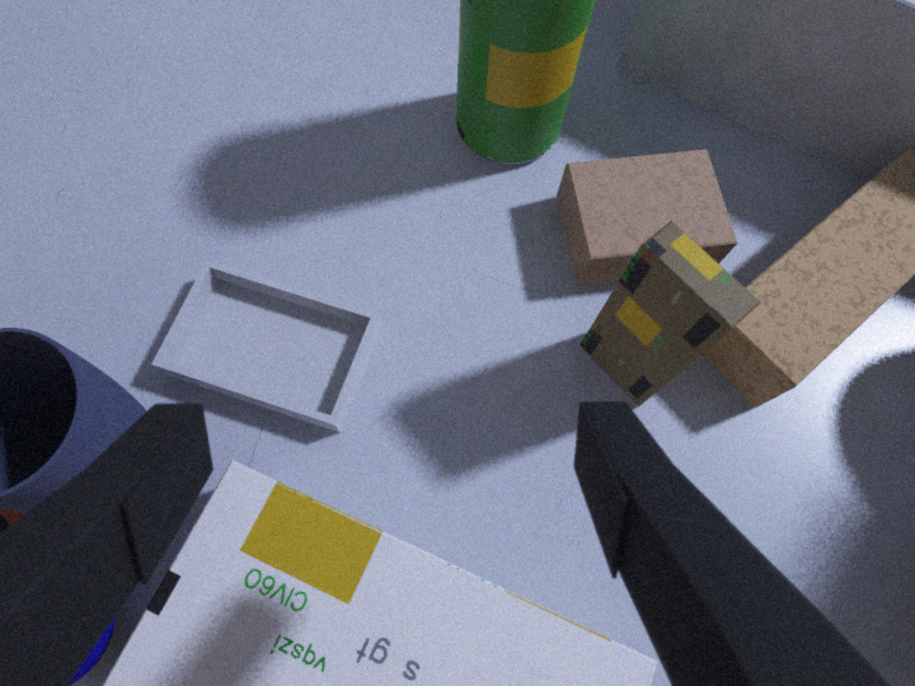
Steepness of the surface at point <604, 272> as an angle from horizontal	90°
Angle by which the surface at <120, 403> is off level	87°
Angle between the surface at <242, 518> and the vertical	90°
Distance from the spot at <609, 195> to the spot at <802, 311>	92 mm
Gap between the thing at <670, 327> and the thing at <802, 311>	25 mm
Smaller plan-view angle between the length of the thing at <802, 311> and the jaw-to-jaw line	39°
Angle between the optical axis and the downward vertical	20°
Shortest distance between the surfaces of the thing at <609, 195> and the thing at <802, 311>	16 mm
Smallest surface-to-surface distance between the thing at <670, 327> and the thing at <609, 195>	21 mm
